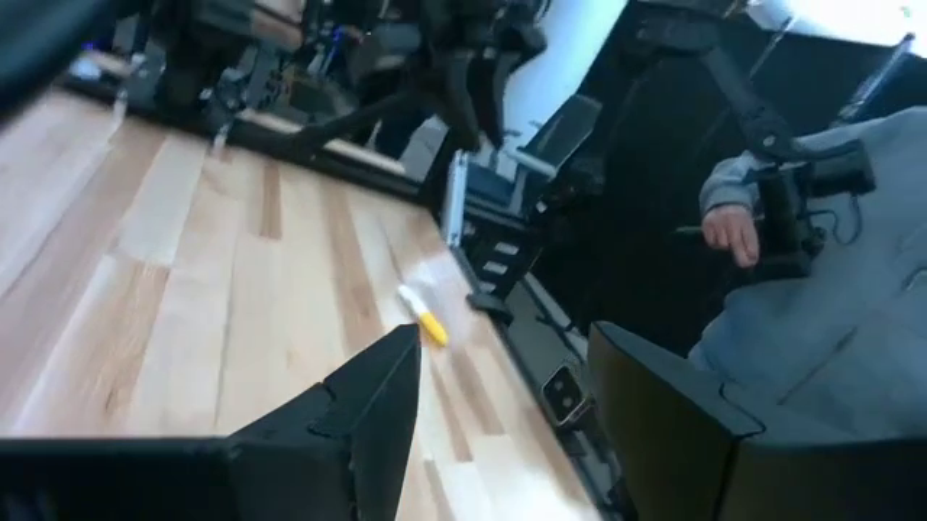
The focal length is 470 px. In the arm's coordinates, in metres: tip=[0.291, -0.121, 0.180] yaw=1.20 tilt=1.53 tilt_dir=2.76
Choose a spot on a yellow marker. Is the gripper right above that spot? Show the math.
Yellow marker: pixel (407, 297)
Spot straight below the gripper: below the image
Gap right in the image ≈ -0.003 m
Gap up in the image ≈ 0.345 m
Image right, in the arm's axes = (cos(yaw), sin(yaw)) = (cos(1.20), sin(1.20)) = (0.362, 0.932)
Image up, in the arm's axes = (-sin(yaw), cos(yaw)) = (-0.932, 0.362)
Move = gap right × image right + gap up × image up = -0.003 × (0.362, 0.932) + 0.345 × (-0.932, 0.362) = (-0.323, 0.122) m
Target = tip + move = (0.291, -0.121) + (-0.323, 0.122) = (-0.032, 0.001) m
Distance to move = √((-0.323)² + 0.122²) = 0.345 m
Lined up (within 0.02 m)? 0.345 ≥ 0.02, so no
